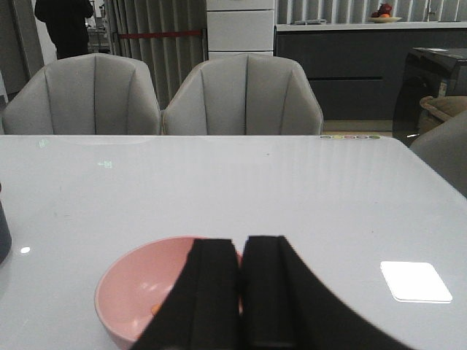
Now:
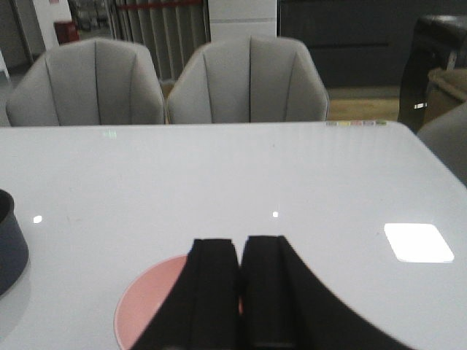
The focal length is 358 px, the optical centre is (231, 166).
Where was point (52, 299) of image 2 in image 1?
[33, 287]
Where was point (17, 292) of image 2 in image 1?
out of view
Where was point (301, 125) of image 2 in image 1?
[296, 137]
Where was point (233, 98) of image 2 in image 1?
[229, 114]
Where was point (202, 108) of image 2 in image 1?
[198, 123]
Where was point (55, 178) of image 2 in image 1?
[46, 178]
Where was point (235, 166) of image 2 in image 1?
[229, 171]
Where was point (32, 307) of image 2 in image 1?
[11, 294]
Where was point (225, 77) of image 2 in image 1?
[222, 94]
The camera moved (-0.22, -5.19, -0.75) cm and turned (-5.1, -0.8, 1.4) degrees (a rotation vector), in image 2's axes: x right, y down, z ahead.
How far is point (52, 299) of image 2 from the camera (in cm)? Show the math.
In image 1: (33, 287)
Lens distortion: small
With the camera's turn undone = (33, 287) rotated by (5.1, 0.8, -1.4) degrees = (47, 256)
Disparity in y = 256 − 299 = -43 px
Pixels from centre = 256 − 166 = 90 px
Depth = (focal length × move down − pixels from centre × move ahead) / disparity = (358 × (-5.19) − 90 × (-0.75)) / (-43) = (-1858.02 − (-67.5)) / (-43) = -1790.52 / (-43) = 41.6 cm
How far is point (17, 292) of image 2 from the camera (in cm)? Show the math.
In image 1: out of view, so can't triangulate
Depth by eye ≈ 43.1 cm
